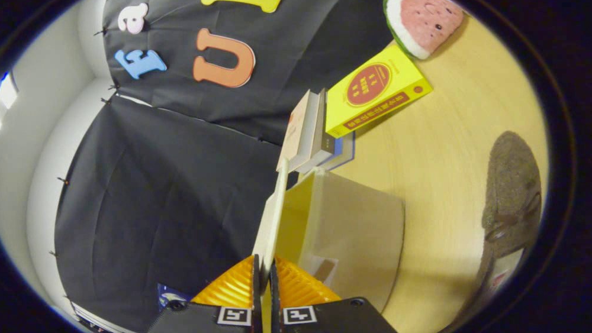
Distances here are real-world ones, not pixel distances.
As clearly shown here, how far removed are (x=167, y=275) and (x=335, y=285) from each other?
110.7 centimetres

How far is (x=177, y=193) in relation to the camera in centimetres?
92.0

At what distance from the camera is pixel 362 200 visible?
204 millimetres

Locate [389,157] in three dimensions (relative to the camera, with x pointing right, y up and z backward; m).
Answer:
(0.182, 0.022, -0.339)

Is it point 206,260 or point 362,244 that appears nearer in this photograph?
point 362,244

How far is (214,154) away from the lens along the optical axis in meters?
1.020

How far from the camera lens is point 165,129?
3.139ft

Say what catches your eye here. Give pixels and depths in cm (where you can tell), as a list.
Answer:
- shoe [512, 191]
- square black-and-white marker [234, 316]
- round red emblem [371, 83]: 36.9 cm
- tag [503, 271]
- box lid [272, 215]

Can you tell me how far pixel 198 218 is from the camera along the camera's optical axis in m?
0.928

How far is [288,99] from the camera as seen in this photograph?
0.822 metres

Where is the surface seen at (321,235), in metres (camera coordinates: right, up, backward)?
(0.025, -0.072, -0.163)

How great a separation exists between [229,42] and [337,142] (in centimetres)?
63.7

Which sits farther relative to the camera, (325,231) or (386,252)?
(386,252)

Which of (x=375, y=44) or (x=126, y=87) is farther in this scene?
(x=126, y=87)

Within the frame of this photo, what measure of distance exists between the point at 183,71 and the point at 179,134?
1.451 ft

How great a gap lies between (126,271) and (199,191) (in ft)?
2.572

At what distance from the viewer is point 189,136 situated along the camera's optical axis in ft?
3.257

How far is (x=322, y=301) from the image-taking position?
0.229 feet
